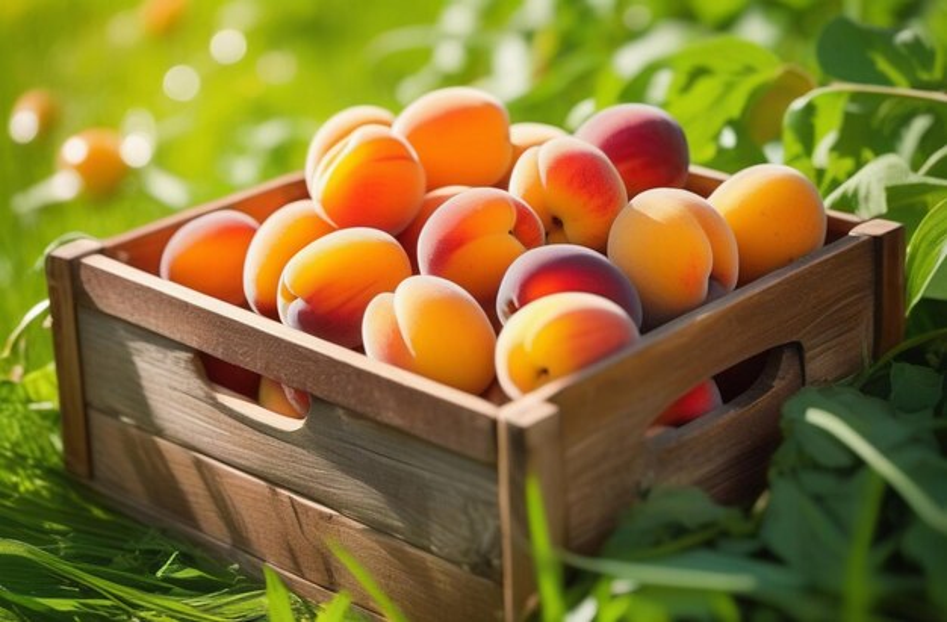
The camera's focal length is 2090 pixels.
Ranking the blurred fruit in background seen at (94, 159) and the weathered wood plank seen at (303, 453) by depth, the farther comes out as the blurred fruit in background.
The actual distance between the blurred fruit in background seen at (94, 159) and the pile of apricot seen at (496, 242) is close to 50.2 cm.
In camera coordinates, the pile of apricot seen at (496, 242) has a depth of 86.3 cm.
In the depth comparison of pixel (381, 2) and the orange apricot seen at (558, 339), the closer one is the orange apricot seen at (558, 339).
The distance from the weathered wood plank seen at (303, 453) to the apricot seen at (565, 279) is 13.1 cm.
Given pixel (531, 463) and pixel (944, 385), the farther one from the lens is pixel (944, 385).
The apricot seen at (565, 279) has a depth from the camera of 82.3 cm.
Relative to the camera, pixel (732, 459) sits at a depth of 84.2 cm.
